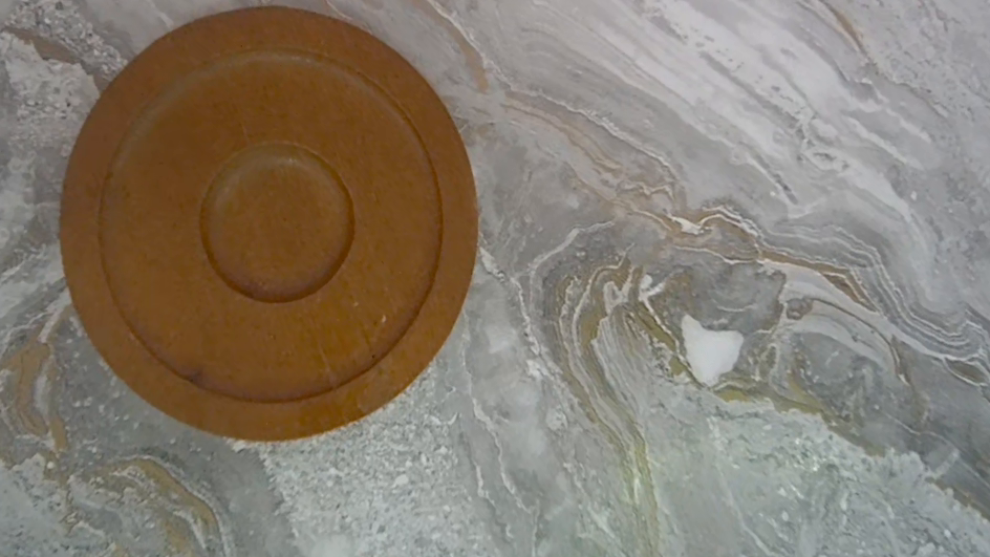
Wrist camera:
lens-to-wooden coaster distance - 19.5 cm
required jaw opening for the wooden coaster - 10.9 cm
